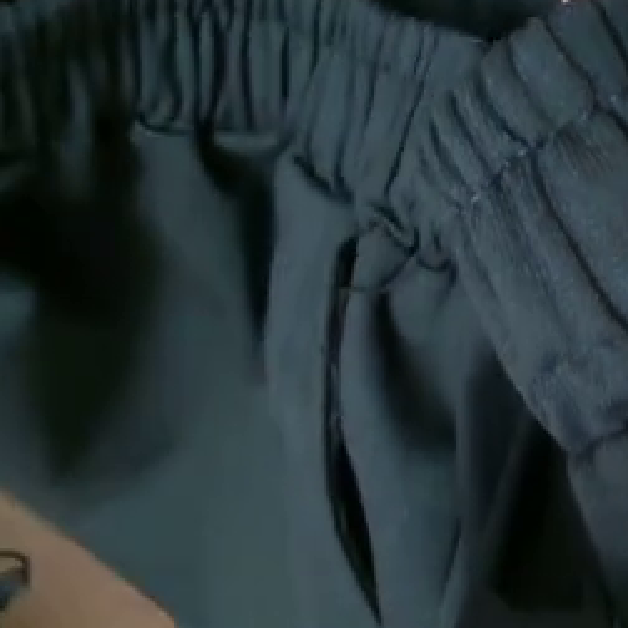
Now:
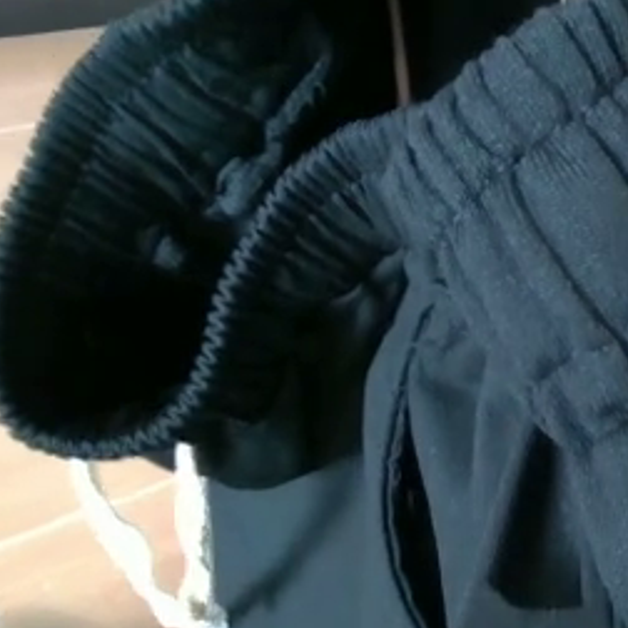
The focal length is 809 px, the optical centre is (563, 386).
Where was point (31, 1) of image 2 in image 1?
out of view
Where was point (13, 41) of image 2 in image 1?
out of view
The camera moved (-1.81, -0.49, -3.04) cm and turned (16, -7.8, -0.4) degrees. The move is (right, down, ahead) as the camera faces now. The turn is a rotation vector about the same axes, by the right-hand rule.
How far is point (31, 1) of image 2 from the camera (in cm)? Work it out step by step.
In image 1: out of view, so can't triangulate
Estimated depth ≈ 158.0 cm
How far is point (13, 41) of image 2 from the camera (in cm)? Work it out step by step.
In image 1: out of view, so can't triangulate
Estimated depth ≈ 161.7 cm
